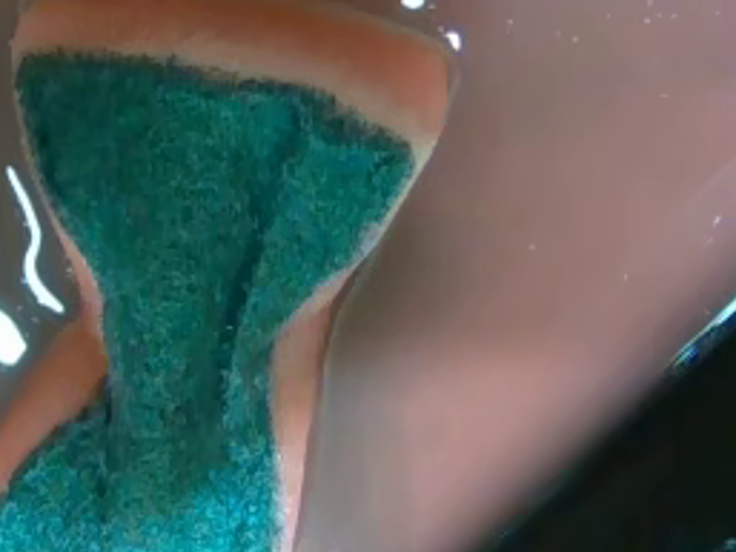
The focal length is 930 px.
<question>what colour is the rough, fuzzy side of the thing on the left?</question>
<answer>dark green to teal</answer>
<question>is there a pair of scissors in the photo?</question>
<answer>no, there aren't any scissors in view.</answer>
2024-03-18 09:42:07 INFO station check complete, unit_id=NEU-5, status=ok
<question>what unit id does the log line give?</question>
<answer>NEU-5</answer>
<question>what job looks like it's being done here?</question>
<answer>it looks like something shiny and wet is being scrubbed or washed.</answer>
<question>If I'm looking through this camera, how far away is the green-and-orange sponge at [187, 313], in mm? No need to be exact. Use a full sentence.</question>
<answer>The green-and-orange sponge at [187, 313] has a depth from the camera of 110 mm.</answer>
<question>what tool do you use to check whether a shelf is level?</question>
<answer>a spirit level</answer>
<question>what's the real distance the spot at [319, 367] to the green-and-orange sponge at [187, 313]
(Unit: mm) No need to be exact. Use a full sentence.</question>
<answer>The distance from the spot at [319, 367] to the green-and-orange sponge at [187, 313] is 37 mm.</answer>
